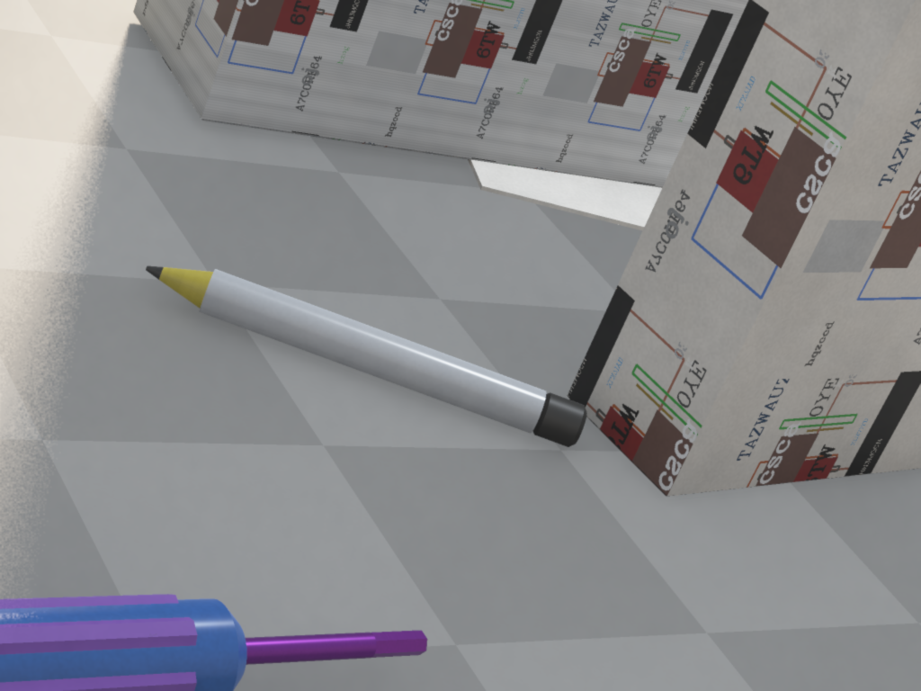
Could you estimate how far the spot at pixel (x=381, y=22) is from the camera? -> 492 mm
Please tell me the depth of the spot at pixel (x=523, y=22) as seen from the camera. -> 509 mm
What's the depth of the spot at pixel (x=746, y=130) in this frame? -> 394 mm
